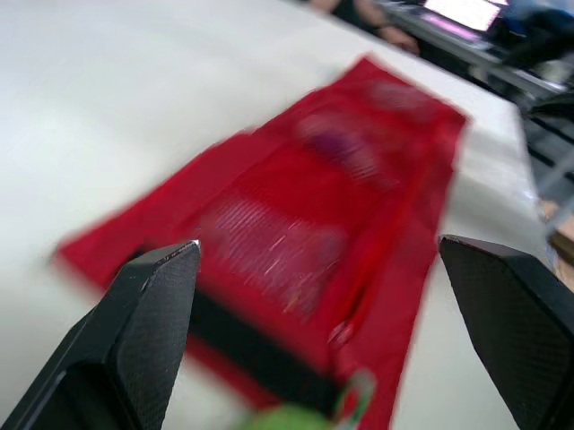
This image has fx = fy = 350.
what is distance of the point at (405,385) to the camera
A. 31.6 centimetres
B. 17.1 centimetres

B

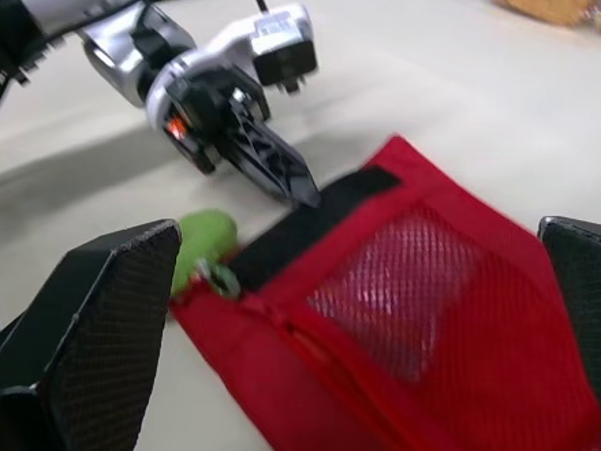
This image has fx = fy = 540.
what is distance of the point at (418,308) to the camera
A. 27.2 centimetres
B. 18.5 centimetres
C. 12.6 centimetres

A

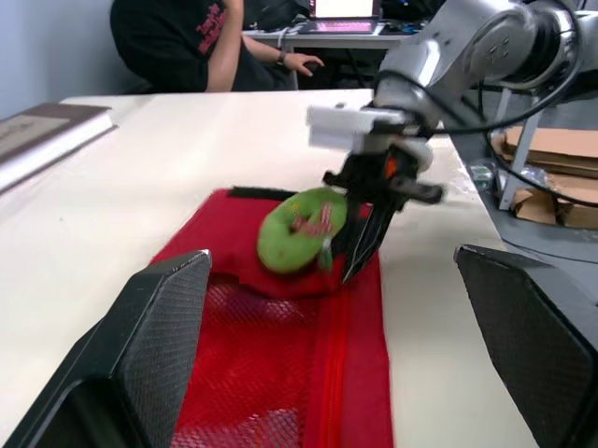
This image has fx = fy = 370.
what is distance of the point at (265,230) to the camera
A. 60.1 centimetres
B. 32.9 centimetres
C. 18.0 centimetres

B

